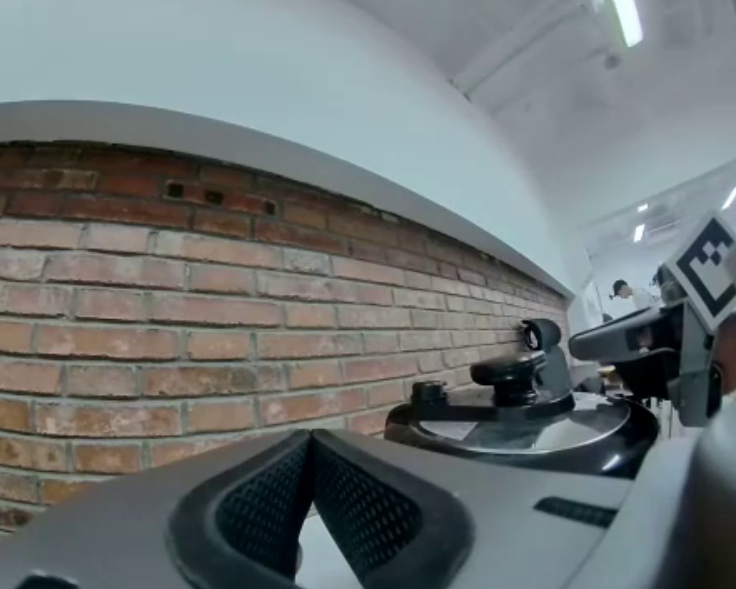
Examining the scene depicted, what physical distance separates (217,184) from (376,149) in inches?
14.20

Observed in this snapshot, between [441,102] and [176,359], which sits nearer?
[176,359]

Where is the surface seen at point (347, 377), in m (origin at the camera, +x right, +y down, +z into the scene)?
(-0.036, 0.167, 0.491)

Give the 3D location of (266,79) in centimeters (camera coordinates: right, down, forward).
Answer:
(-18.3, -45.2, 40.4)

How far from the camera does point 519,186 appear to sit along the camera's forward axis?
1.527 metres

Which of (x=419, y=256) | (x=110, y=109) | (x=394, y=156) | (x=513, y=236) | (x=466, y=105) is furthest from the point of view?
(x=466, y=105)

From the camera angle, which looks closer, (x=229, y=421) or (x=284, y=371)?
(x=229, y=421)

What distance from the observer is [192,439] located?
281 millimetres

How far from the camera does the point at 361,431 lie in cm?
47.3

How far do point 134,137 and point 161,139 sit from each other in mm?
49

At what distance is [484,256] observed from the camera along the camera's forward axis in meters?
1.125

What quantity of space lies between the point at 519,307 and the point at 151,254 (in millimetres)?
1487

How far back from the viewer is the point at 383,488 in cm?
6.9

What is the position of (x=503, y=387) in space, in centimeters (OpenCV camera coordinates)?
(11.0, 7.2, 19.2)

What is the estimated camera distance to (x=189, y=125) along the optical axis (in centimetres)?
30.0

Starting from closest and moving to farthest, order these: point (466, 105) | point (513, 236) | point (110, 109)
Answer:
1. point (110, 109)
2. point (513, 236)
3. point (466, 105)

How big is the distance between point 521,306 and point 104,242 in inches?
63.33

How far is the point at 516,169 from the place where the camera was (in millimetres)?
1676

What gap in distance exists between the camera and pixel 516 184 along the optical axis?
146.0 cm

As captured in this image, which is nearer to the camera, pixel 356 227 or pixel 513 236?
pixel 356 227

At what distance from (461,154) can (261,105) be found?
82.0 cm

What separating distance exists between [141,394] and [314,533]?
1.166ft

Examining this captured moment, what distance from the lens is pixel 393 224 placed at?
738 mm
